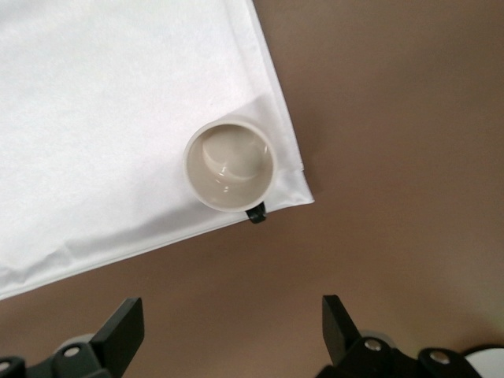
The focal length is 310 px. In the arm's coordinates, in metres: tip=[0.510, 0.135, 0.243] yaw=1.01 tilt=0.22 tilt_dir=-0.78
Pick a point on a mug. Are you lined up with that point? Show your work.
Mug: pixel (230, 157)
Spot straight below the gripper: (252, 176)
Offset right in the image ≈ -0.027 m
Offset up in the image ≈ 0.023 m
Image right, in the arm's axes = (cos(yaw), sin(yaw)) = (cos(1.01), sin(1.01)) = (0.532, 0.847)
Image up, in the arm's axes = (-sin(yaw), cos(yaw)) = (-0.847, 0.532)
Move = offset right · image right + offset up · image up = -0.027 · (0.532, 0.847) + 0.023 · (-0.847, 0.532) = (-0.034, -0.011) m
Target = tip + move = (0.510, 0.135) + (-0.034, -0.011) = (0.476, 0.124) m
Length of the move = √((-0.034)² + (-0.011)²) = 0.036 m
Lined up (within 0.02 m)? 0.036 ≥ 0.02, so no
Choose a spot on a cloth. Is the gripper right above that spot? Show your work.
Cloth: pixel (111, 83)
Spot straight below the gripper: (252, 176)
Offset right in the image ≈ -0.165 m
Offset up in the image ≈ 0.114 m
Image right, in the arm's axes = (cos(yaw), sin(yaw)) = (cos(1.01), sin(1.01)) = (0.532, 0.847)
Image up, in the arm's axes = (-sin(yaw), cos(yaw)) = (-0.847, 0.532)
Move = offset right · image right + offset up · image up = -0.165 · (0.532, 0.847) + 0.114 · (-0.847, 0.532) = (-0.184, -0.079) m
Target = tip + move = (0.510, 0.135) + (-0.184, -0.079) = (0.326, 0.056) m
Length of the move = √((-0.184)² + (-0.079)²) = 0.200 m
Lined up (within 0.02 m)? 0.200 ≥ 0.02, so no
